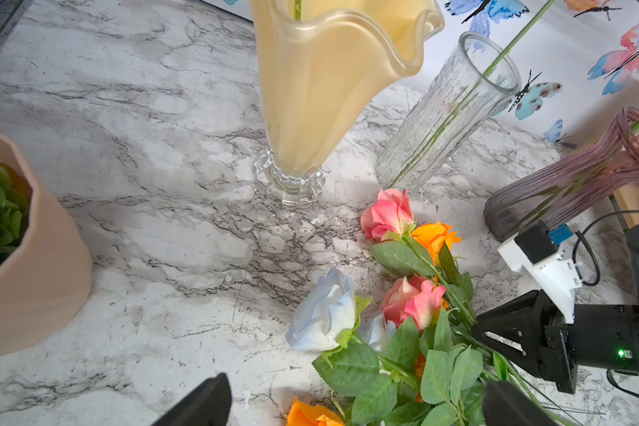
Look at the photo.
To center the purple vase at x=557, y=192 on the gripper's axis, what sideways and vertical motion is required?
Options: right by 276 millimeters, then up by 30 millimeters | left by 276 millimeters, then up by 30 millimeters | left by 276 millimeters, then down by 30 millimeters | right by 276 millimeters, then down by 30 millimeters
right by 276 millimeters, then down by 30 millimeters
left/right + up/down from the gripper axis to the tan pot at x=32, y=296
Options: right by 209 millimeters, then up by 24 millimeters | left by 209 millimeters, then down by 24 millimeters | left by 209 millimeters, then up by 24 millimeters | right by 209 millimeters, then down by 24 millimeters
left by 209 millimeters, then down by 24 millimeters
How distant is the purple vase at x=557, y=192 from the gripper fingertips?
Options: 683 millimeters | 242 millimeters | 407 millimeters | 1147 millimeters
407 millimeters
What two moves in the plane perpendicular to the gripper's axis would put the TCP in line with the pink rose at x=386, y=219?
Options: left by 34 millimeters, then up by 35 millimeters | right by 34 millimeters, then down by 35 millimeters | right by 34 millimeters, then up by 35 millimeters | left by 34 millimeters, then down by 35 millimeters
right by 34 millimeters, then down by 35 millimeters
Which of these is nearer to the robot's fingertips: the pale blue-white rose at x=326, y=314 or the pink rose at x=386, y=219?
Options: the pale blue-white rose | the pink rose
the pale blue-white rose
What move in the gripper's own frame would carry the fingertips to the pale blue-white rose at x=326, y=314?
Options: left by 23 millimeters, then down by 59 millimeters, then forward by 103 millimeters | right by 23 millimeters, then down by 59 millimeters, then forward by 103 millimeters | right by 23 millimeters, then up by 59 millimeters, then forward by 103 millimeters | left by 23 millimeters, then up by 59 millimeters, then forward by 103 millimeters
left by 23 millimeters, then down by 59 millimeters, then forward by 103 millimeters
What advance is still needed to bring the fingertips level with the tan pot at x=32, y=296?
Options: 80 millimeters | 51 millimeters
80 millimeters
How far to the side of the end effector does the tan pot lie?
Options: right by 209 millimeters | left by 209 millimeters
left by 209 millimeters
